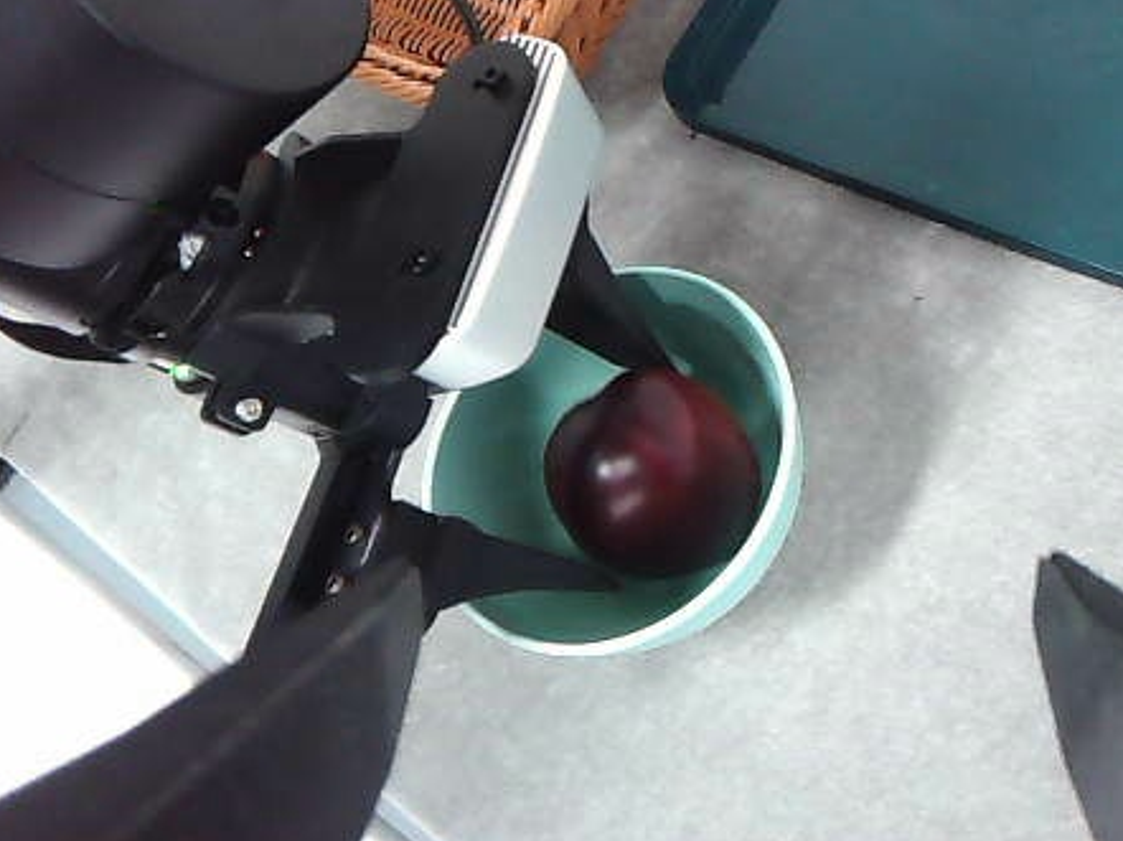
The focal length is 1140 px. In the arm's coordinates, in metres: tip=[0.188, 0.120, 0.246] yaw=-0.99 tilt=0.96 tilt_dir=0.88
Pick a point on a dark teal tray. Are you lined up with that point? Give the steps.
Dark teal tray: pixel (1086, 47)
Going straight down, the gripper lands at: (1049, 830)
Error right in the picture: about 0.047 m
Error up in the picture: about 0.244 m
Picture right, in the arm's axes = (cos(yaw), sin(yaw)) = (cos(-0.99), sin(-0.99)) = (0.549, -0.836)
Picture up, in the arm's axes = (-sin(yaw), cos(yaw)) = (0.836, 0.549)
Move = error right * picture right + error up * picture up = 0.047 * (0.549, -0.836) + 0.244 * (0.836, 0.549) = (0.230, 0.095) m
Goal = tip + move = (0.188, 0.120) + (0.230, 0.095) = (0.418, 0.215) m
Distance to move = sqrt(0.230^2 + 0.095^2) = 0.249 m
Lined up (within 0.02 m)? 0.249 >= 0.02, so no
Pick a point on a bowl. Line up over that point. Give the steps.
Bowl: pixel (494, 456)
Going straight down, the gripper lands at: (1049, 830)
Error right in the picture: about -0.138 m
Error up in the picture: about 0.099 m
Picture right, in the arm's axes = (cos(yaw), sin(yaw)) = (cos(-0.99), sin(-0.99)) = (0.549, -0.836)
Picture up, in the arm's axes = (-sin(yaw), cos(yaw)) = (0.836, 0.549)
Move = error right * picture right + error up * picture up = -0.138 * (0.549, -0.836) + 0.099 * (0.836, 0.549) = (0.007, 0.170) m
Goal = tip + move = (0.188, 0.120) + (0.007, 0.170) = (0.195, 0.290) m
Distance to move = sqrt(0.007^2 + 0.170^2) = 0.170 m
Lined up before moving (within 0.02 m)? 0.170 >= 0.02, so no
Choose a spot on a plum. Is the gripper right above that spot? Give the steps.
Plum: pixel (654, 471)
Going straight down, the gripper lands at: (1049, 830)
Error right in the picture: about -0.080 m
Error up in the picture: about 0.081 m
Picture right, in the arm's axes = (cos(yaw), sin(yaw)) = (cos(-0.99), sin(-0.99)) = (0.549, -0.836)
Picture up, in the arm's axes = (-sin(yaw), cos(yaw)) = (0.836, 0.549)
Move = error right * picture right + error up * picture up = -0.080 * (0.549, -0.836) + 0.081 * (0.836, 0.549) = (0.024, 0.111) m
Goal = tip + move = (0.188, 0.120) + (0.024, 0.111) = (0.212, 0.231) m
Distance to move = sqrt(0.024^2 + 0.111^2) = 0.114 m
Lined up (within 0.02 m)? 0.114 >= 0.02, so no
